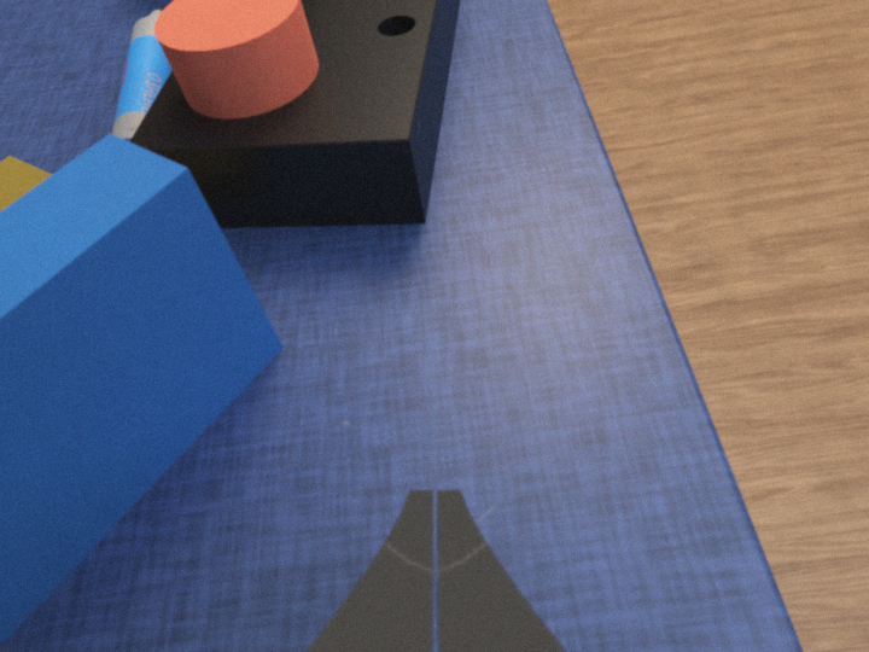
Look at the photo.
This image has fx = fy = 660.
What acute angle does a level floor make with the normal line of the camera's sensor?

52 deg

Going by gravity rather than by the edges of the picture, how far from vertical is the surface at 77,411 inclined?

0 deg

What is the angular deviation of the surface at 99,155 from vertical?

90 deg

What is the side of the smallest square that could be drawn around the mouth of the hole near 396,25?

14 millimetres

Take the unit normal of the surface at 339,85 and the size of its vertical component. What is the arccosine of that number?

0 deg

